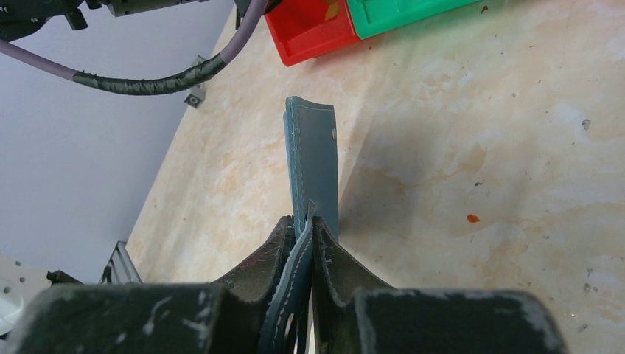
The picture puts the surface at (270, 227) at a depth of 332 mm.
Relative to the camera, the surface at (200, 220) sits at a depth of 463 mm.
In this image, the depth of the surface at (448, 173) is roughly 211 mm.
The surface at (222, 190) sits 444 mm from the camera.
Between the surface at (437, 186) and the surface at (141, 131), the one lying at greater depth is the surface at (141, 131).
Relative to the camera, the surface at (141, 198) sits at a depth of 747 mm.
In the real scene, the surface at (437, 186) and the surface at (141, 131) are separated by 705 mm, point to point.
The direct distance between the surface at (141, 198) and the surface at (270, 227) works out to 549 mm.
